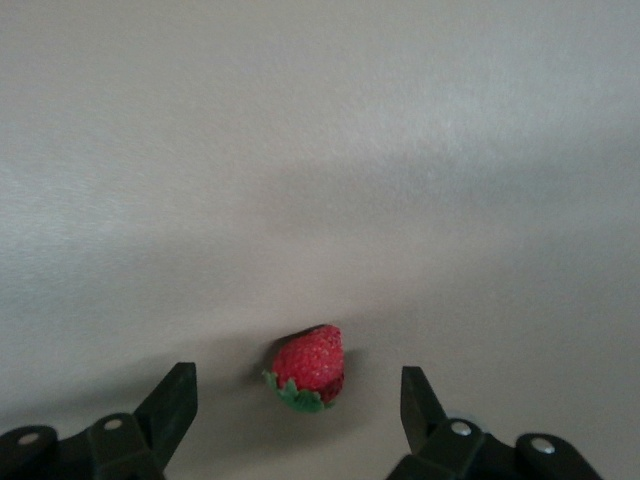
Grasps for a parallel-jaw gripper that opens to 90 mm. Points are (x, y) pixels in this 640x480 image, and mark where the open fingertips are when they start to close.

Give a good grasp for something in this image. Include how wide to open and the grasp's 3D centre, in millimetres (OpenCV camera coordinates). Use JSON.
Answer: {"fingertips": [[239, 375], [365, 349]], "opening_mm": 55, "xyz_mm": [-8, 50, 165]}

